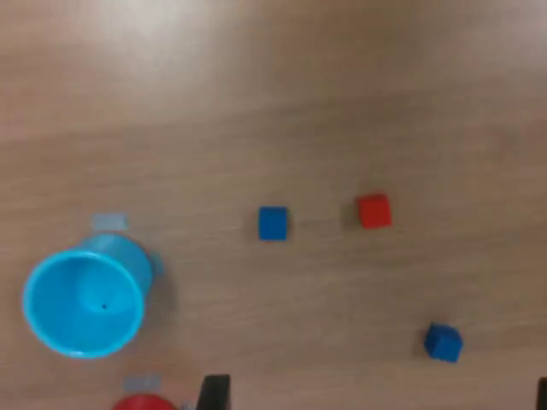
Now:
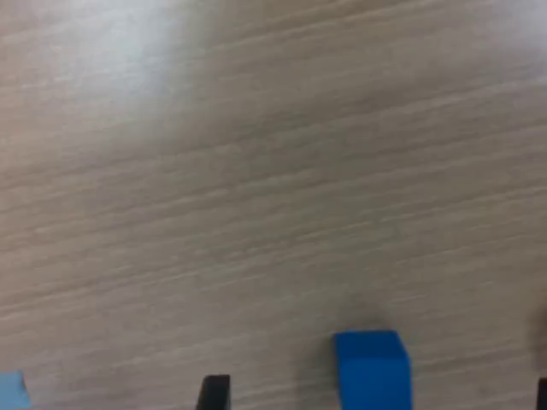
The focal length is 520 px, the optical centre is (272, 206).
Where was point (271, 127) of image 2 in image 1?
[241, 118]
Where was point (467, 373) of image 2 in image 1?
[315, 228]
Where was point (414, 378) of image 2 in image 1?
[294, 229]
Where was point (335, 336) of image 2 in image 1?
[262, 209]
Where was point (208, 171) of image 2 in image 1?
[213, 134]
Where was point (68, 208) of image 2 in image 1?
[151, 145]
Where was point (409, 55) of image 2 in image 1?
[301, 93]
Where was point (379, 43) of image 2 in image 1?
[288, 87]
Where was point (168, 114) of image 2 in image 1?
[197, 108]
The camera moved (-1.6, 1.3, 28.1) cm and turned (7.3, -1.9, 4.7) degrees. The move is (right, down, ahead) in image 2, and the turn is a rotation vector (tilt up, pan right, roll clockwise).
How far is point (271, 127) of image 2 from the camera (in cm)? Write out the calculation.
Same point in image 1: (241, 118)
Lens distortion: small
With the camera's turn undone = (241, 118) rotated by (-7.3, 1.9, -4.7) degrees = (254, 187)
Shift in y = 187 - 127 = 60 px
Pixels from centre = 187 - 206 = -19 px
Depth = (focal length × move down - pixels from centre × move ahead) / shift = (520 × 1.3 - (-19) × 28.1) / 60 = (676 - (-533.9)) / 60 = 1209.9 / 60 = 20.2 cm
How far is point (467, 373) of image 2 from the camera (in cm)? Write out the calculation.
Same point in image 1: (315, 228)
Lens distortion: small
With the camera's turn undone = (315, 228) rotated by (-7.3, 1.9, -4.7) degrees = (338, 291)
Shift in x = 338 - 467 = -129 px
Pixels from centre = 338 - 272 = 66 px
Depth = (focal length × move right - pixels from centre × move ahead) / shift = (520 × (-1.6) - 66 × 28.1) / (-129) = (-832 - 1854.6) / (-129) = -2686.6 / (-129) = 20.8 cm
